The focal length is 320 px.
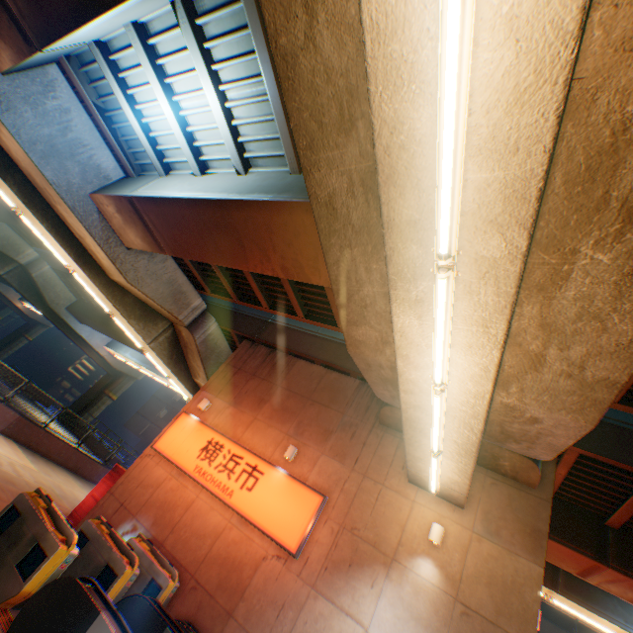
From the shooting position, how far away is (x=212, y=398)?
42.7 feet

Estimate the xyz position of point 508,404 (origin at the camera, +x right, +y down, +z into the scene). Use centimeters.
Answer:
(345, 157, 568)

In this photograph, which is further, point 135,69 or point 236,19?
point 135,69

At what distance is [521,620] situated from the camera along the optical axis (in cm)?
670

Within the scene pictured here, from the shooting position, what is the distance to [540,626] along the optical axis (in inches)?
904

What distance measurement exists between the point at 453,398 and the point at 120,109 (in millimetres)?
11851

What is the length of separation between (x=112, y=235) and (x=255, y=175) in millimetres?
6832

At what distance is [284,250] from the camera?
289 inches

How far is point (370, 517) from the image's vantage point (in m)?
8.68

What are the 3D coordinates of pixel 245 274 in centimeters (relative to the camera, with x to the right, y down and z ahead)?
(-258, -153, 1155)

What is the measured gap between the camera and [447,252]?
3453 millimetres

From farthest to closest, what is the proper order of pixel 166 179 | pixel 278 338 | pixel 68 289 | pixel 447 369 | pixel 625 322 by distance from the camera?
pixel 68 289, pixel 278 338, pixel 166 179, pixel 447 369, pixel 625 322

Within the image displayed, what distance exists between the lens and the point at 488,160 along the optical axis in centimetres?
275

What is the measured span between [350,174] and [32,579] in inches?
329

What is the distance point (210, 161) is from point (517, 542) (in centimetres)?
1264

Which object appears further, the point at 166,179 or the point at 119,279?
the point at 119,279

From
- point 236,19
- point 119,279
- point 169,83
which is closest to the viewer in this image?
point 236,19

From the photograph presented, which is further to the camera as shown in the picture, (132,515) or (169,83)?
(132,515)

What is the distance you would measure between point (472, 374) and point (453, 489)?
4.75 m

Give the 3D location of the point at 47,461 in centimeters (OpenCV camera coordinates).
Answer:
(-1314, 709, 1548)

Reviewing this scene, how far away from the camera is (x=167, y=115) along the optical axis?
8.08m

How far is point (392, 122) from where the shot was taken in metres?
2.94

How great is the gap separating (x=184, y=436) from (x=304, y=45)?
12085mm
